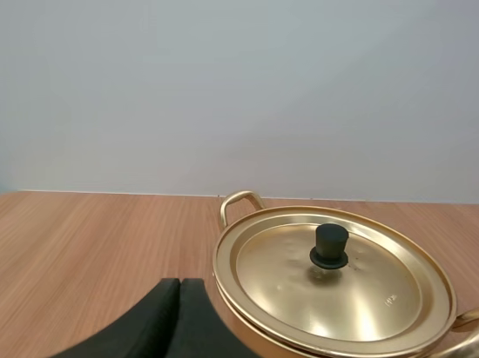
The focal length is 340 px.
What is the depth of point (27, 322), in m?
0.289
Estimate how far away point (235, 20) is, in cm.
38.7
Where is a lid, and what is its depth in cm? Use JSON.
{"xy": [326, 280], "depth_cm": 23.2}
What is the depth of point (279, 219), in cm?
30.6
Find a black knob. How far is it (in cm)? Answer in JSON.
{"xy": [327, 255], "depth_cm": 23.9}
